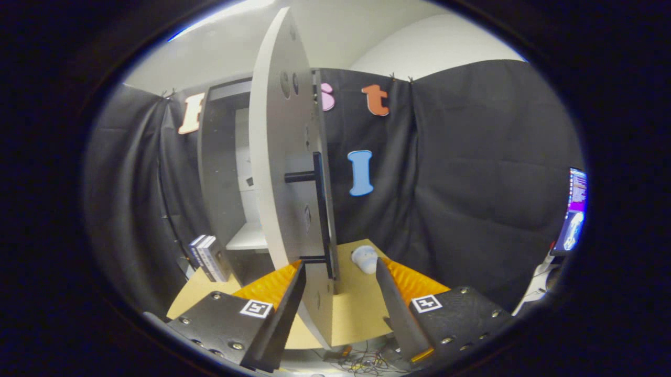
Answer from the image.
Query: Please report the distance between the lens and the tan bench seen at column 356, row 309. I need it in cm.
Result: Roughly 51.0 cm from the viewpoint.
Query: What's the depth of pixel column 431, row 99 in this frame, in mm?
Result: About 915 mm.
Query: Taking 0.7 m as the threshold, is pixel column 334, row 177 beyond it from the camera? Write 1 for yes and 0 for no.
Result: 1
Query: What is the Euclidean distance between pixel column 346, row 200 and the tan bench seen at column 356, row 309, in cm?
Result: They're about 75.3 cm apart.
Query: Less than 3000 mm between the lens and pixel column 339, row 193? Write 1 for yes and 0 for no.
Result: 1
